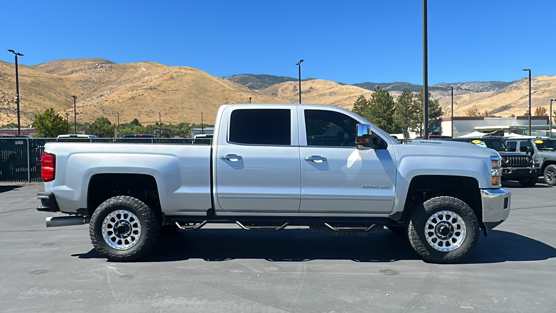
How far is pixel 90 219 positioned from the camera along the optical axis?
20.6ft

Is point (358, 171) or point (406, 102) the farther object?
point (406, 102)

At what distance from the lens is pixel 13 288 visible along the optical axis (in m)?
5.27

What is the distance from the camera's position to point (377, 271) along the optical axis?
5.90 meters

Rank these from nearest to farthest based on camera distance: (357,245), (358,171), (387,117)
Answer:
(358,171) → (357,245) → (387,117)

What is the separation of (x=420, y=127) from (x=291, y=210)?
210 feet

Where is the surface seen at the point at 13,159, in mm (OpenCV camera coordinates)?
(-10289, 115, 17969)

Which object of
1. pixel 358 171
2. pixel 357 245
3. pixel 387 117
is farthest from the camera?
pixel 387 117

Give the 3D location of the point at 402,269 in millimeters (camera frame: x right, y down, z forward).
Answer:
(1619, 1466, 5988)

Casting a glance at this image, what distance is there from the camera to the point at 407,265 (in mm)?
6203

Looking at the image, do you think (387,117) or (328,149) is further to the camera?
(387,117)

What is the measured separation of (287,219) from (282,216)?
8cm

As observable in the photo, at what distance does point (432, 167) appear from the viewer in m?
6.08

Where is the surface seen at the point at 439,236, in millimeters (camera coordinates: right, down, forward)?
(2160, 1067, 6184)

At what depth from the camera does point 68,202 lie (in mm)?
6266

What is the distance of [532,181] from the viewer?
1627 cm

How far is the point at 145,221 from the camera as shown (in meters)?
6.21

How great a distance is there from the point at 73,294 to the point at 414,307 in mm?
3627

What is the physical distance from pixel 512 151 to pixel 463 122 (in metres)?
44.9

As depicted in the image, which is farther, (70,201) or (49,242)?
(49,242)

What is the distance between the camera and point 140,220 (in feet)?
20.4

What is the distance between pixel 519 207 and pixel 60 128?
54083 mm

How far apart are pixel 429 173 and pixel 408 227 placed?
0.81m
